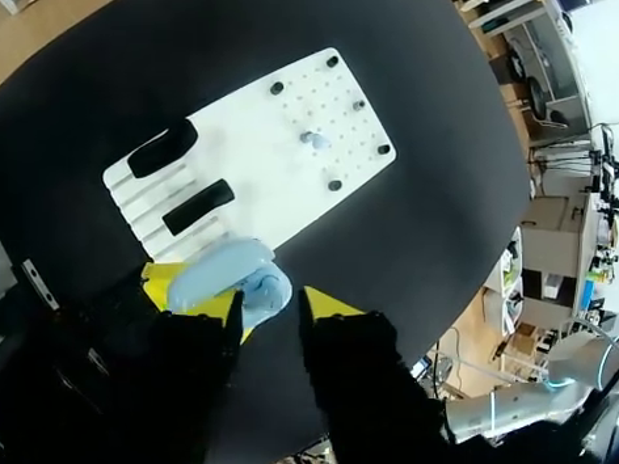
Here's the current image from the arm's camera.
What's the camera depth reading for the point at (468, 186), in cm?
About 40.0 centimeters.

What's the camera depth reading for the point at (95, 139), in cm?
About 20.0 centimeters.

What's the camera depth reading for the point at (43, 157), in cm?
About 17.8 centimeters.

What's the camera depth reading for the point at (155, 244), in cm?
About 23.5 centimeters.

